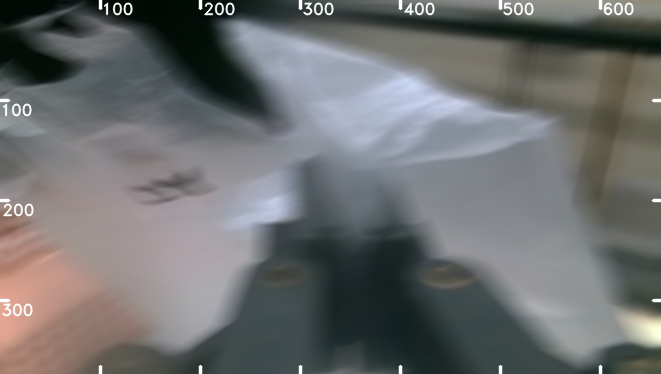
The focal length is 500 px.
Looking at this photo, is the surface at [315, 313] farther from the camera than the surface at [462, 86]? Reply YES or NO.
NO
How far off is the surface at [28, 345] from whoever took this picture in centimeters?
around 36.5 cm
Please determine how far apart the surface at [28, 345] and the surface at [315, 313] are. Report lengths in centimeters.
around 39.2 cm
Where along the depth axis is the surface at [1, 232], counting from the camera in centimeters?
around 51.9 cm
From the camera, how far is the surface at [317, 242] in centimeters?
around 8.2 cm
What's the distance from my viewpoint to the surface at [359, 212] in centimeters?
around 9.1 cm
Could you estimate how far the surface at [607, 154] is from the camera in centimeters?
around 143.9 cm
